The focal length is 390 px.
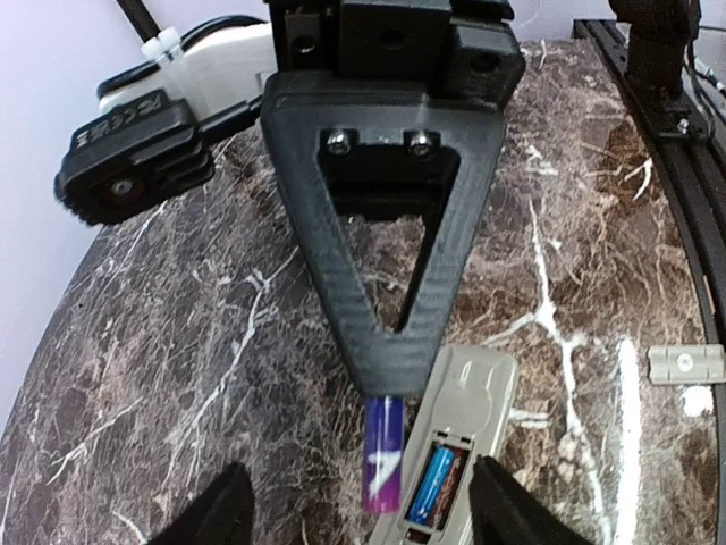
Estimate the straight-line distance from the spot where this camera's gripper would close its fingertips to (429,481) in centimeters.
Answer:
10.6

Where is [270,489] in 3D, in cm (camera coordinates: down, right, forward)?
(13.7, -5.3, 21.9)

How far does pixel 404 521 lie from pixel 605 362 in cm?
14.6

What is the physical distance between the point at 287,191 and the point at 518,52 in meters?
0.067

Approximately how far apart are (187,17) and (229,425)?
0.709 metres

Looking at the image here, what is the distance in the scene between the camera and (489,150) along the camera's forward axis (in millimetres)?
94

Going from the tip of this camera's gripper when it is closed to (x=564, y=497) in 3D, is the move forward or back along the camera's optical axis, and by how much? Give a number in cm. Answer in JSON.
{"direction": "back", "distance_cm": 2.8}

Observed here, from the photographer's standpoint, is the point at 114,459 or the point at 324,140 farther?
the point at 114,459

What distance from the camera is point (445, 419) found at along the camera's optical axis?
19.3cm

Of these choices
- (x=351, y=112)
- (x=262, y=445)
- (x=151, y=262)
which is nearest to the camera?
(x=351, y=112)

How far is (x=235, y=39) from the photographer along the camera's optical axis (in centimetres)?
10.1

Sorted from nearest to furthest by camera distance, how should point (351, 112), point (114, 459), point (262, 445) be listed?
point (351, 112) < point (262, 445) < point (114, 459)

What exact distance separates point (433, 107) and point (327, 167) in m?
0.033

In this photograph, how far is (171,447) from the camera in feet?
0.847

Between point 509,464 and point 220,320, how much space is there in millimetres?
247

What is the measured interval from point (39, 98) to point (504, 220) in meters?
0.657

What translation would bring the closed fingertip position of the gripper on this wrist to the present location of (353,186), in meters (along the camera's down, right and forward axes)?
(-0.080, -0.002, 0.021)

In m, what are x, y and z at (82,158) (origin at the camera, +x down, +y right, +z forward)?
(-0.035, -0.083, 0.095)

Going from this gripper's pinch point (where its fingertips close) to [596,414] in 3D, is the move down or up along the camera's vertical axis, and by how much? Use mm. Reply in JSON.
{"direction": "down", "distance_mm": 25}

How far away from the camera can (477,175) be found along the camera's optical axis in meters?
0.094

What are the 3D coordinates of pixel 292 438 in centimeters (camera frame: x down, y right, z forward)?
(10.7, -4.0, 23.6)

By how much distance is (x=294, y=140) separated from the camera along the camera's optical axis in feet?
0.302

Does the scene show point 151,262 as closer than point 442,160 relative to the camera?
No

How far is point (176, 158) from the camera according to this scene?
10.7 cm

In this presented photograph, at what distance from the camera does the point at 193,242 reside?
39.7 centimetres

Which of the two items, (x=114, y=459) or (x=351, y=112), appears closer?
(x=351, y=112)

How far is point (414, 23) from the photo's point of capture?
0.258ft
